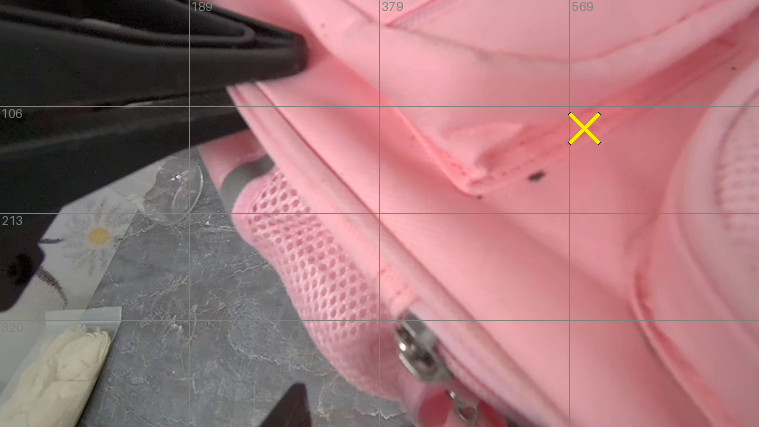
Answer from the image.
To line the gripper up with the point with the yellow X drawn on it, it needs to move 1.7 in right.
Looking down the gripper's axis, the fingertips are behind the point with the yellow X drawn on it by 1.0 in.
